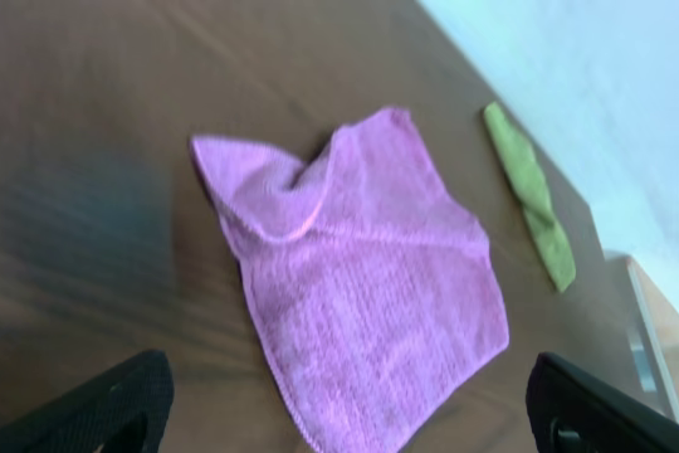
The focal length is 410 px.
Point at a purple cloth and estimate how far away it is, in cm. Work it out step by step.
Location: (358, 244)
Edge pixels: (325, 150), (420, 424)
Size in pixels = √((420 - 325)² + (424 - 150)²) = 290 px
Actual size ≈ 19.9 cm
Depth = focal length × actual size / size in pixels = 410 × 19.9 / 290 = 28.1 cm
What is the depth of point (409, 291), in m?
0.324
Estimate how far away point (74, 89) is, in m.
0.186
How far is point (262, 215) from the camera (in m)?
0.210
